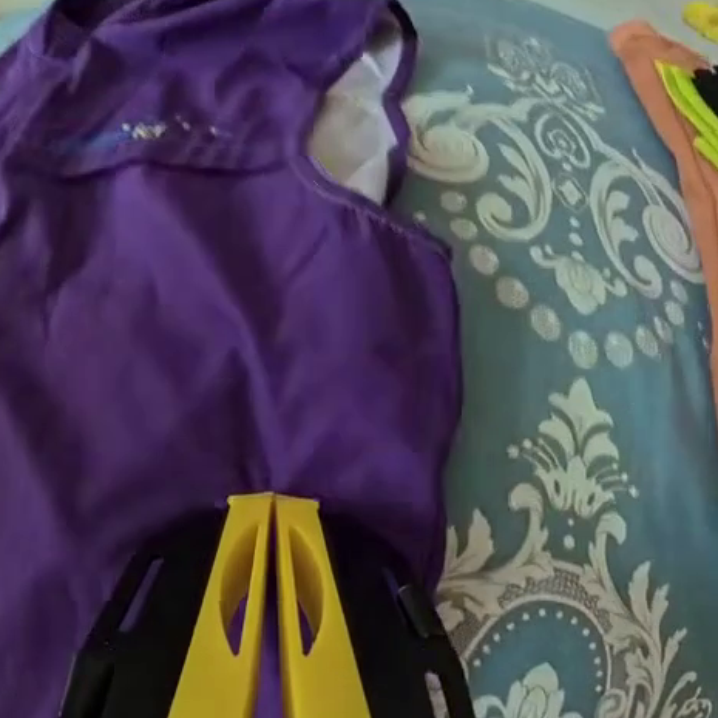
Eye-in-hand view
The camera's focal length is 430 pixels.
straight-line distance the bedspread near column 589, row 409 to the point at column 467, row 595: 9cm.
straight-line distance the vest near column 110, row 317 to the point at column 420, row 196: 15cm.
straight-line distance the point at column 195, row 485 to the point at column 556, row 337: 16cm.
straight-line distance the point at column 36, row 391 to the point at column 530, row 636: 22cm.
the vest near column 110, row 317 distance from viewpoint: 16cm.
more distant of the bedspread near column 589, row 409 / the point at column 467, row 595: The bedspread near column 589, row 409.
